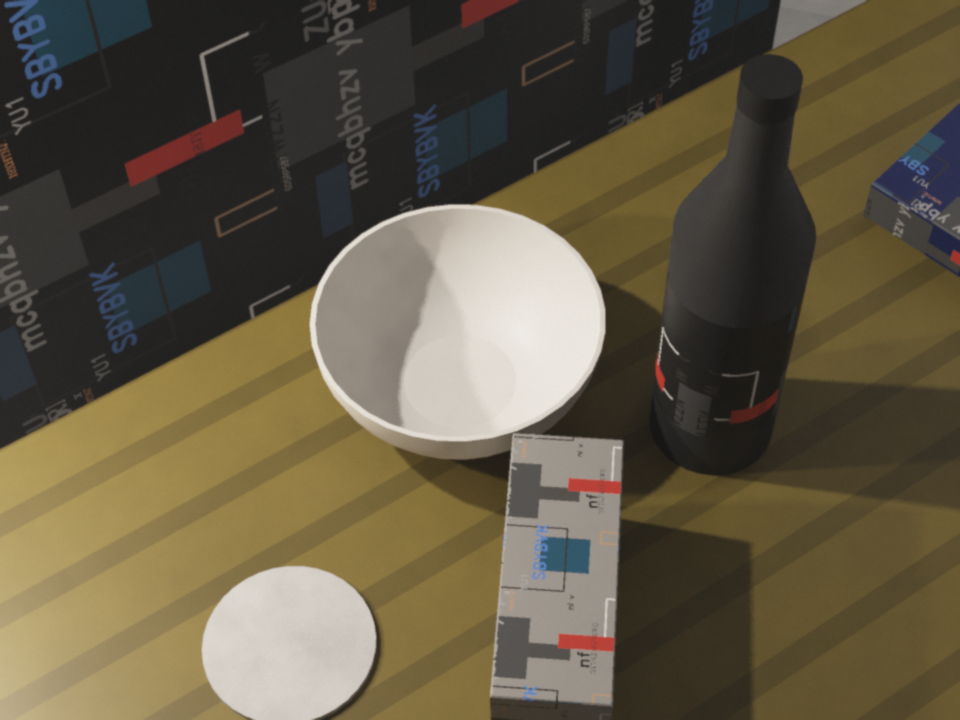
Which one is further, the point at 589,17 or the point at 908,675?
the point at 589,17

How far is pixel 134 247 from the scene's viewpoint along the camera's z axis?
140.3 centimetres

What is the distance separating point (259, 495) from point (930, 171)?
0.489m

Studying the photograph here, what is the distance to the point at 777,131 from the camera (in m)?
0.843

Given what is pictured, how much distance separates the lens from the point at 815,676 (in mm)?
976

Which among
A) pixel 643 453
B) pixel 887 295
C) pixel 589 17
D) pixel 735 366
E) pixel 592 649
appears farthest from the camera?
pixel 589 17

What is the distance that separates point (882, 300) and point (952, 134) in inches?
5.20

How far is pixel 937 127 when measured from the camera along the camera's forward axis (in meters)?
1.173

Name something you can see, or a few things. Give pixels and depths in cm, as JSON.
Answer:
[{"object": "coaster", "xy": [289, 645], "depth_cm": 98.7}, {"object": "bottle", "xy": [735, 286], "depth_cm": 90.4}]

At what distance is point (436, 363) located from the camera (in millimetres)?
1100

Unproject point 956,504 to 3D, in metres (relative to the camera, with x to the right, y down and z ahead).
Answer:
(0.286, 0.087, 1.040)

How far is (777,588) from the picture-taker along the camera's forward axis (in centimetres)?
100.9

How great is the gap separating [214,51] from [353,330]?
32.5 centimetres

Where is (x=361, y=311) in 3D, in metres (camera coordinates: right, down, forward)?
(-0.075, -0.031, 1.093)

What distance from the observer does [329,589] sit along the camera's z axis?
3.305 feet

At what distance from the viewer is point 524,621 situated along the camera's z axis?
90.3cm

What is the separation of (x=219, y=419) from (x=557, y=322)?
22.0 cm

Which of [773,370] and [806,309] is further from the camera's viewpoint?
[806,309]
